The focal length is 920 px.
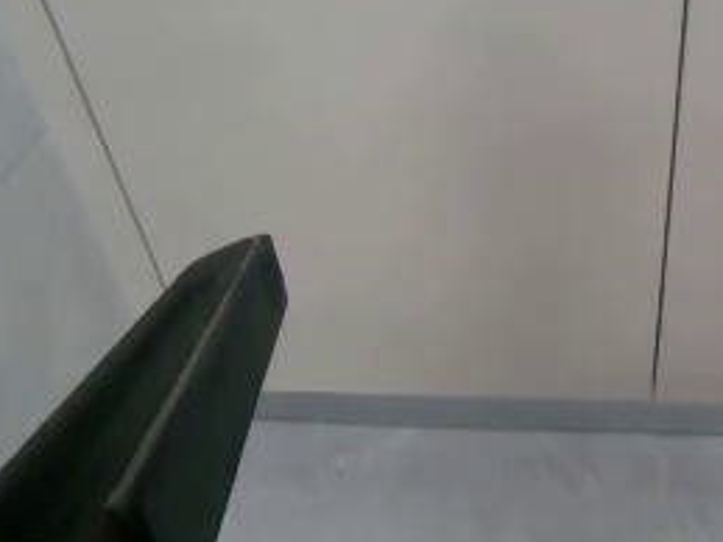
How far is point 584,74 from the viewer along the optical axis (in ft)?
1.833

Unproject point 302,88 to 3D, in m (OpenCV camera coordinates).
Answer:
(-0.034, -0.117, 0.612)

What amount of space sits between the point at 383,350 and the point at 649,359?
0.722 ft

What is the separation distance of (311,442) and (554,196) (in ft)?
1.366

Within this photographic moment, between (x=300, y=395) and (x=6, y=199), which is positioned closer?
(x=6, y=199)

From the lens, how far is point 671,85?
0.549 metres

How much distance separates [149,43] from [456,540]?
48.4 centimetres

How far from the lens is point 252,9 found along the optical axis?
1.907ft

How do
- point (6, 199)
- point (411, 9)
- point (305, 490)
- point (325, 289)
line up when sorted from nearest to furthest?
point (411, 9) < point (6, 199) < point (325, 289) < point (305, 490)

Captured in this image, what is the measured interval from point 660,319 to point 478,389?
0.175 m

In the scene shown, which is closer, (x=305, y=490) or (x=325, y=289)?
(x=325, y=289)

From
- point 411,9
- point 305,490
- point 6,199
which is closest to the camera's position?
point 411,9

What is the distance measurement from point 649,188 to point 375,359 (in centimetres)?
28.5

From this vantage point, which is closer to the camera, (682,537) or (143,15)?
(143,15)

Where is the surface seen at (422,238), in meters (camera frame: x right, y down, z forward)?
(0.048, -0.023, 0.680)

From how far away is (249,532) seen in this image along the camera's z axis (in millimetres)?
862

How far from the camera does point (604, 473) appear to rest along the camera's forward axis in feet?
2.734

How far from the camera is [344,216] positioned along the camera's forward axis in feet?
2.230

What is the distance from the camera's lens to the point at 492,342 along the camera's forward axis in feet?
2.433

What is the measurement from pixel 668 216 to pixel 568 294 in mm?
107

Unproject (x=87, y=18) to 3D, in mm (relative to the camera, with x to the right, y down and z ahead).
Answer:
(-163, -155, 613)

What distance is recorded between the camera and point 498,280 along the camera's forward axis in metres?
0.694

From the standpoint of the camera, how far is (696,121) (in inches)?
22.09
